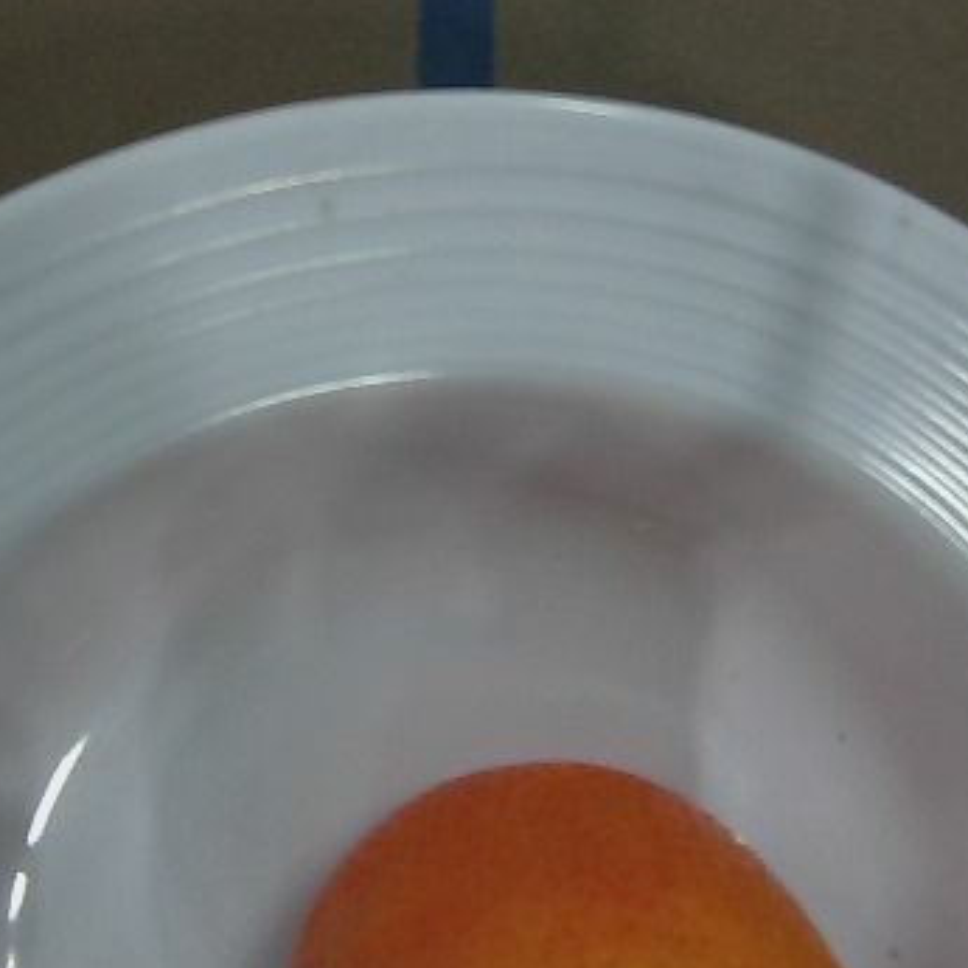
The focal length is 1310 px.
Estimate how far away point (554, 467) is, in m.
0.150
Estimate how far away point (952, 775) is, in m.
0.160
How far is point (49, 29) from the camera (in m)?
0.160
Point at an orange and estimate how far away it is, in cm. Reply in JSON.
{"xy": [534, 902], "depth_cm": 13.4}
